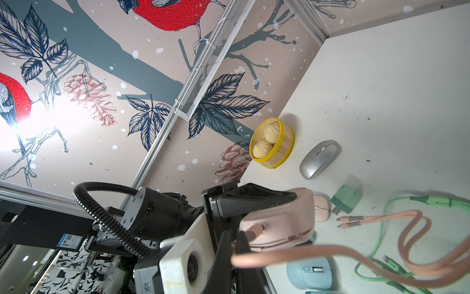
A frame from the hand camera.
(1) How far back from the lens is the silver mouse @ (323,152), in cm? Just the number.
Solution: 42.4
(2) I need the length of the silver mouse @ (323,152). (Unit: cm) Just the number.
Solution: 11.4
